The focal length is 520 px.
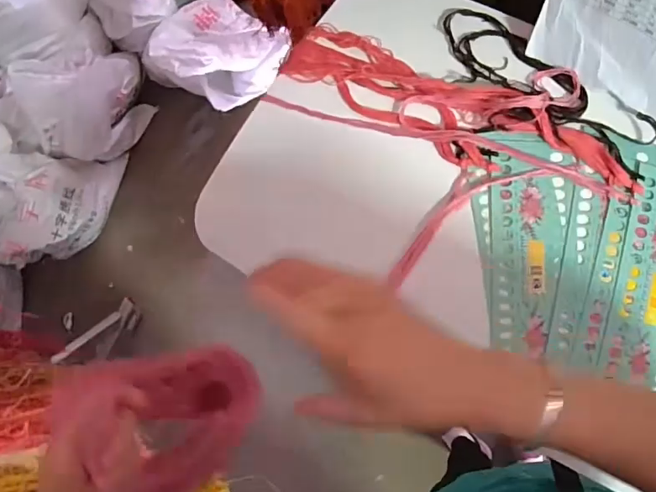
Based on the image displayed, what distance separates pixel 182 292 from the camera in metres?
1.627

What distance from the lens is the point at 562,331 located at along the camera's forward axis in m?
0.418

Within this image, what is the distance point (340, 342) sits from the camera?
30.3cm

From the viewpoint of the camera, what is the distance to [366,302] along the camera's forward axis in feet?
1.024

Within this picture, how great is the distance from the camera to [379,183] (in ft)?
1.611

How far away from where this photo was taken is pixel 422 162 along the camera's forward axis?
0.487 m

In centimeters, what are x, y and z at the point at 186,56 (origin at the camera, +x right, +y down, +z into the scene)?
(-51.1, -64.5, 165.8)

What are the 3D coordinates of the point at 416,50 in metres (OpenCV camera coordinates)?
(0.087, -0.214, 0.529)

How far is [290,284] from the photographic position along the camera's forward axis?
33.9 centimetres

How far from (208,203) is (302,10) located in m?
0.491

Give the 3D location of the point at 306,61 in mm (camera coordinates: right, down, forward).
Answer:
(-32, -208, 562)

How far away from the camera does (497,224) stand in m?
0.457

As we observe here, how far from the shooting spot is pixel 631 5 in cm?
37.8

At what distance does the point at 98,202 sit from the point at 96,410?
1576 millimetres
